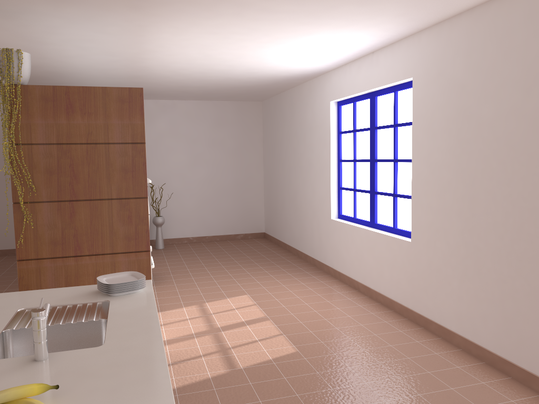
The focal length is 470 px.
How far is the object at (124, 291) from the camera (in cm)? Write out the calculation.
Edge pixels: (97, 288), (144, 287)
Real size: about 24.5 cm
Size in pixels = sqrt((144 - 97)^2 + (288 - 287)^2) = 47 px
Distance from the camera = focal length * real size / size in pixels = 470 * 24.5 / 47 = 245.0 cm
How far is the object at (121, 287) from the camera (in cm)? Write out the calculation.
Edge pixels: (97, 287), (145, 286)
Real size: about 25.1 cm
Size in pixels = sqrt((145 - 97)^2 + (287 - 286)^2) = 48 px
Distance from the camera = focal length * real size / size in pixels = 470 * 25.1 / 48 = 245.8 cm
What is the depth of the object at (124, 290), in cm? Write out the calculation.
Edge pixels: (97, 287), (145, 286)
Real size: about 24.9 cm
Size in pixels = sqrt((145 - 97)^2 + (287 - 286)^2) = 48 px
Distance from the camera = focal length * real size / size in pixels = 470 * 24.9 / 48 = 243.8 cm
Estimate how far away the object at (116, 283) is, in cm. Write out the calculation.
Edge pixels: (97, 282), (145, 279)
Real size: about 25.0 cm
Size in pixels = sqrt((145 - 97)^2 + (282 - 279)^2) = 48 px
Distance from the camera = focal length * real size / size in pixels = 470 * 25.0 / 48 = 244.8 cm
